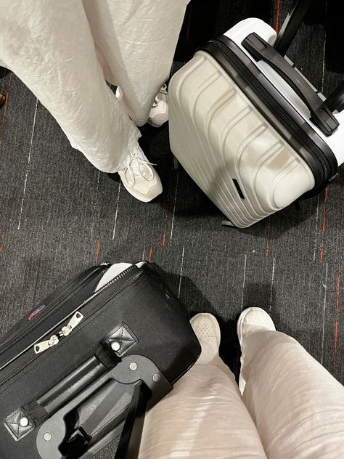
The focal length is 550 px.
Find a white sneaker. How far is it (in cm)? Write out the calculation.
Pixel: (251, 327)
Edge pixels: (240, 391), (258, 308)
Apparent size = √((258 - 240)² + (391 - 308)²) = 85 px
True size ≈ 22.2 cm
Distance from the camera = focal length × true size / apparent size = 550 × 22.2 / 85 = 143.6 cm
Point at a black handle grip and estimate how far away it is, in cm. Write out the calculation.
Pixel: (293, 82)
Edge pixels: (249, 35), (336, 128)
Apparent size = √((336 - 249)² + (128 - 35)²) = 127 px
True size ≈ 23.6 cm
Distance from the camera = focal length × true size / apparent size = 550 × 23.6 / 127 = 102.2 cm
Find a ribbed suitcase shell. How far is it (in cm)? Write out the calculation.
Pixel: (233, 139)
Edge pixels: (194, 57), (268, 215)
Apparent size = √((268 - 194)² + (215 - 57)²) = 174 px
True size ≈ 33.8 cm
Distance from the camera = focal length × true size / apparent size = 550 × 33.8 / 174 = 106.8 cm
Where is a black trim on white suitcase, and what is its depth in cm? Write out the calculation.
Pixel: (274, 108)
Edge pixels: (215, 40), (334, 175)
Apparent size = √((334 - 215)² + (175 - 40)²) = 180 px
True size ≈ 33.8 cm
Distance from the camera = focal length × true size / apparent size = 550 × 33.8 / 180 = 103.3 cm
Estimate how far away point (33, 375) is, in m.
0.996
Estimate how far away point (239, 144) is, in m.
1.033
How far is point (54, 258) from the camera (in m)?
1.507
